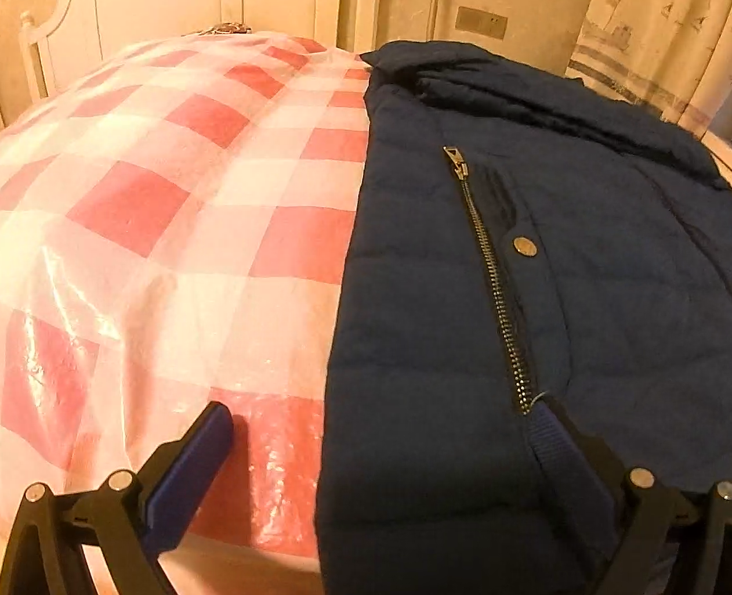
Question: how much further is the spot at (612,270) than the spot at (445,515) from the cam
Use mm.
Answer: 61

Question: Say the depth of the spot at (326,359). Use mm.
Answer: 132

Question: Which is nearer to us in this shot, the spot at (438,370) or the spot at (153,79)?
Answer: spot at (438,370)

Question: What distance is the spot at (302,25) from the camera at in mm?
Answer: 885

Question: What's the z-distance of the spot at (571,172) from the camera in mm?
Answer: 210

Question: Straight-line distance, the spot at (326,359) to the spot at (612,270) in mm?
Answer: 142

